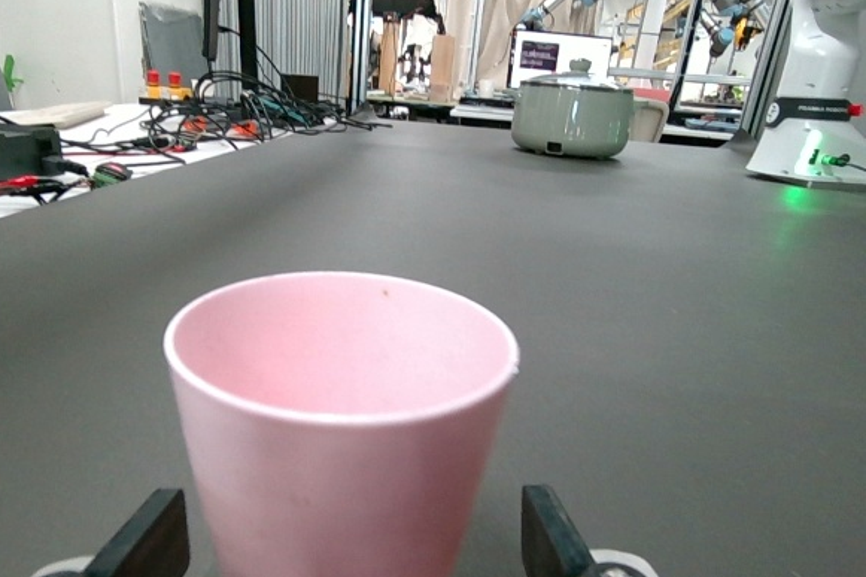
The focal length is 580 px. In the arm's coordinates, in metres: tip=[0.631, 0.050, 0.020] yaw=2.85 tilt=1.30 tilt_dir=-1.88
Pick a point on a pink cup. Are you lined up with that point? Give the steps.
Pink cup: at (340, 397)
Spot straight below the gripper: (356, 565)
Offset right in the picture ~ -0.007 m
Offset up in the picture ~ 0.014 m
Picture right, in the arm's axes = (cos(yaw), sin(yaw)) = (cos(2.85), sin(2.85)) = (-0.958, 0.287)
Picture up, in the arm's axes = (-sin(yaw), cos(yaw)) = (-0.287, -0.958)
Move = offset right * picture right + offset up * picture up = -0.007 * (-0.958, 0.287) + 0.014 * (-0.287, -0.958) = (0.003, -0.015) m
Target = tip + move = (0.631, 0.050) + (0.003, -0.015) = (0.634, 0.035) m
Distance to move = sqrt(0.003**2 + (-0.015)**2) = 0.015 m
Lined up (within 0.02 m)? 0.015 < 0.02, so yes
